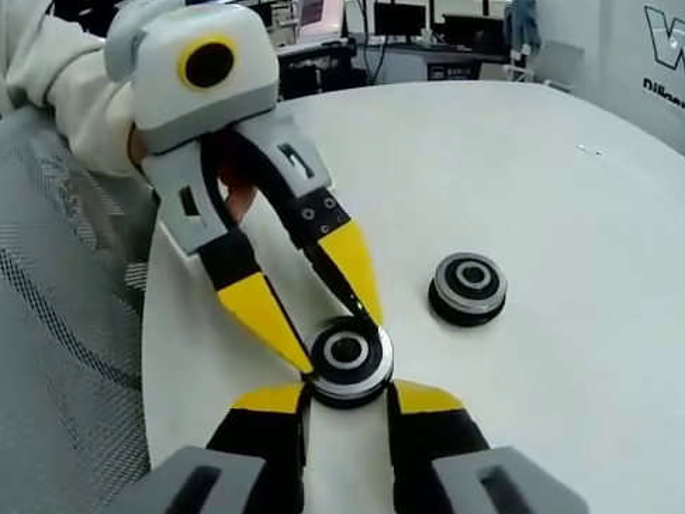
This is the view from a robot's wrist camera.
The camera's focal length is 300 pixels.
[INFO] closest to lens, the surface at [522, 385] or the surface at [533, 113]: the surface at [522, 385]
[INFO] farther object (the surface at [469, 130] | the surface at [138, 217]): the surface at [469, 130]
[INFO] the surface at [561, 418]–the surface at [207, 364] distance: 7.3 inches
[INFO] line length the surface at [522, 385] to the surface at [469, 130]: 14.0 inches
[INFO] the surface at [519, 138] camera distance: 13.5 inches
